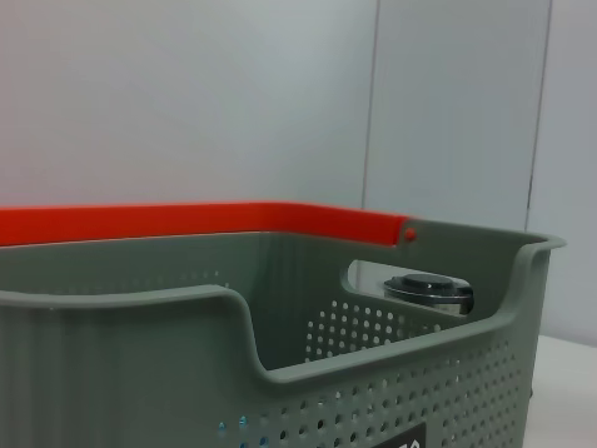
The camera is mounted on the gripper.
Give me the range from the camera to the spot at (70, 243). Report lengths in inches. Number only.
19.2
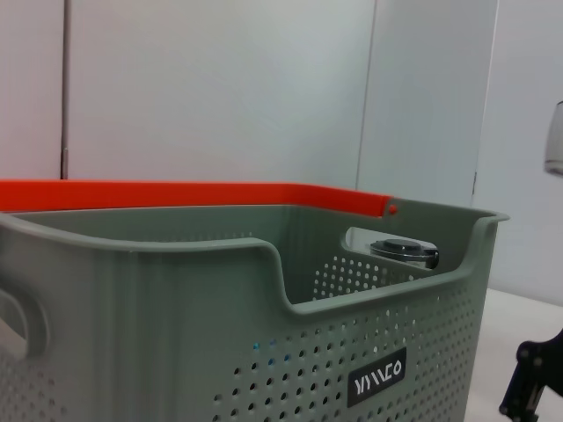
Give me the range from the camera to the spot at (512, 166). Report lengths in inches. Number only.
37.9
